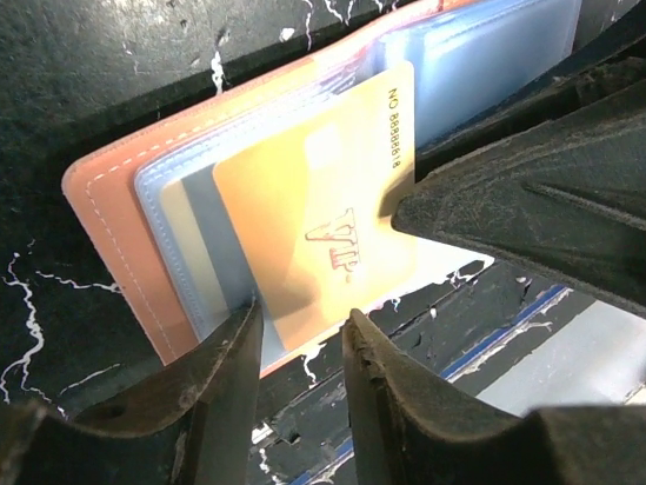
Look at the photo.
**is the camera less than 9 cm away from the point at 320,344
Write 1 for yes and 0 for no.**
0

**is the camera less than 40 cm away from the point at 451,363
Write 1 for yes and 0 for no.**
1

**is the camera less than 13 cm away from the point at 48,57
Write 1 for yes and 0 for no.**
1

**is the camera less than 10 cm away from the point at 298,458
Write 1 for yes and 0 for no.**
0

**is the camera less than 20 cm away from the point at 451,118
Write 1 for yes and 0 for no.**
1

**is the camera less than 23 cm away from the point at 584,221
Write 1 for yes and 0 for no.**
1

